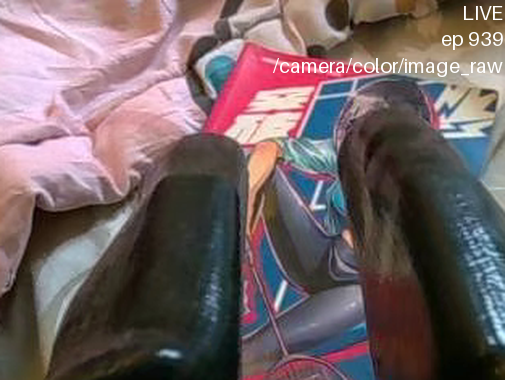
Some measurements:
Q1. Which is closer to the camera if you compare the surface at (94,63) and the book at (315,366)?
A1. the book at (315,366)

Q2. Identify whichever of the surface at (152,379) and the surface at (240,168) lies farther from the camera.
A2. the surface at (240,168)

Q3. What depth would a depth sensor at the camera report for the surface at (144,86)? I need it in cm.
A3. 37.1 centimeters

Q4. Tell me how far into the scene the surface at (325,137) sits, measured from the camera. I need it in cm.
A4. 34.0 centimeters

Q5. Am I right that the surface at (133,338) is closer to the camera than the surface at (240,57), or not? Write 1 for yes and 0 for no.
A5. 1

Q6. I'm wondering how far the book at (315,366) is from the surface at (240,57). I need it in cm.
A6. 18.8 centimeters

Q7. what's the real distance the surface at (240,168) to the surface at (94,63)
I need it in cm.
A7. 30.6 centimeters

